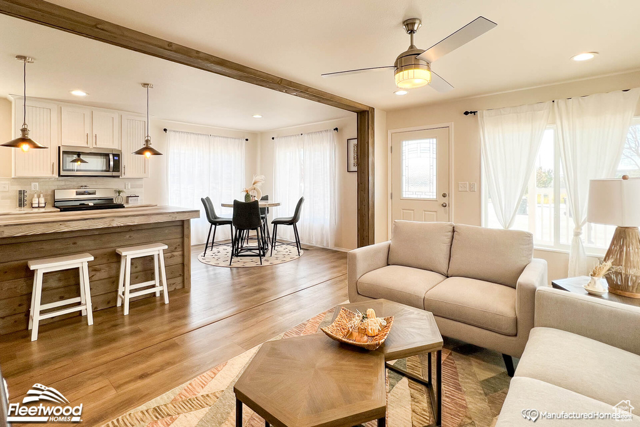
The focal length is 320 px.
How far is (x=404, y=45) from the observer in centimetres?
274

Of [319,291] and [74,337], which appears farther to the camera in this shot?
[319,291]

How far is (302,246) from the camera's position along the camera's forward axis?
6492mm

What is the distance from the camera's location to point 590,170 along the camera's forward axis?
11.6 feet

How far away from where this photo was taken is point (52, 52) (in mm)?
2895

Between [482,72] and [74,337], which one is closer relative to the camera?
[74,337]

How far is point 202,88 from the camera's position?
4023 millimetres

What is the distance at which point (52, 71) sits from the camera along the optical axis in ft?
11.0

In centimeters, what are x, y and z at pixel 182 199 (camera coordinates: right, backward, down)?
(-271, -630, -28)

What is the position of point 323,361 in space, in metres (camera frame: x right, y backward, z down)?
(0.02, -1.42, 0.66)

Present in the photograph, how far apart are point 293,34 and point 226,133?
4819 millimetres

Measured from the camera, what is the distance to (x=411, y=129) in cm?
494

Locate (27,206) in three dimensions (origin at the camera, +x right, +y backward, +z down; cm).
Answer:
(-423, -460, -10)

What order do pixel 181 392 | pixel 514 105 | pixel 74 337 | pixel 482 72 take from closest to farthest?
pixel 181 392, pixel 74 337, pixel 482 72, pixel 514 105

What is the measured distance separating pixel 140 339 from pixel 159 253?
1045mm

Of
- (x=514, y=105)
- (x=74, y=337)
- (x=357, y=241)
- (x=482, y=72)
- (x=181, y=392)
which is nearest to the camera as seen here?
(x=181, y=392)

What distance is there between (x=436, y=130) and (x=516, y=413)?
165 inches

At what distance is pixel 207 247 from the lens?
6273 millimetres

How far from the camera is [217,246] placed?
6477mm

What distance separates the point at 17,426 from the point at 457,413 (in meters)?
2.34

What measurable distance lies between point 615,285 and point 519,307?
56cm

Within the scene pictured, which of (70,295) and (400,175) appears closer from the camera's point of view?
(70,295)

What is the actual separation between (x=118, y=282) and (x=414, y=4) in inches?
143
